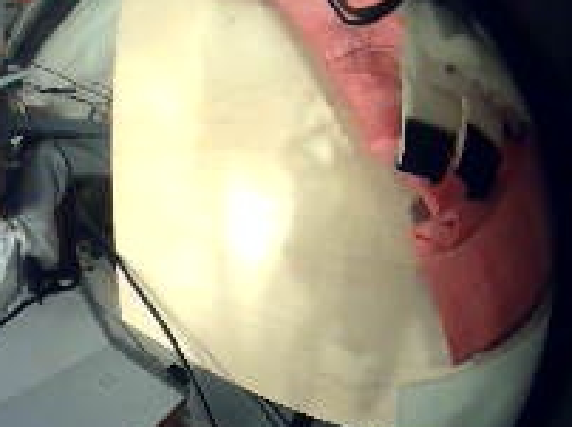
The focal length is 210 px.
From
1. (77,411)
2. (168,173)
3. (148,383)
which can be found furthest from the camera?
(148,383)

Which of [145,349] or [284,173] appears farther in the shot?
[145,349]

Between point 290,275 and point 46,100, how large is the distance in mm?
2875

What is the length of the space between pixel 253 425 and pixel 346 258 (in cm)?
47.3

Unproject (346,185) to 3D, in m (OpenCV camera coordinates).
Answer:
(0.037, -0.017, 0.138)

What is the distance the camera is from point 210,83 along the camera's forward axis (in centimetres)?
14.6

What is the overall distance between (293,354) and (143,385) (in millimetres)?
1601

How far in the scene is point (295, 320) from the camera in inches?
5.91

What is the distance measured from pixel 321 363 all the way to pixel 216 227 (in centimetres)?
13.3

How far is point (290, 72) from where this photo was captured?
0.137 m

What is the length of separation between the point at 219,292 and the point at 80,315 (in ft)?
6.385

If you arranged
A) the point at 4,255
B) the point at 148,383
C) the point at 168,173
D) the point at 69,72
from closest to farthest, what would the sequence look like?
1. the point at 168,173
2. the point at 4,255
3. the point at 148,383
4. the point at 69,72

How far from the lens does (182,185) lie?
0.519ft

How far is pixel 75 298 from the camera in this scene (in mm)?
1043

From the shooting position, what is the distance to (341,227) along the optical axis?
0.141m

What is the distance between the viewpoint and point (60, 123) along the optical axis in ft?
1.677

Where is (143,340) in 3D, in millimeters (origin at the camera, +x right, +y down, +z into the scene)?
(-949, 939, 1104)

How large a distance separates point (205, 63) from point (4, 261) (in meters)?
0.980

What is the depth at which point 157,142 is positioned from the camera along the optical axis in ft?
0.522

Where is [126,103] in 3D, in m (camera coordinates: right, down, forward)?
(-0.142, -0.122, 0.162)

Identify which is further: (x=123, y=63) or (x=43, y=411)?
(x=43, y=411)

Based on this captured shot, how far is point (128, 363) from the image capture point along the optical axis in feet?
3.418

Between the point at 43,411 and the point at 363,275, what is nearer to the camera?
the point at 363,275
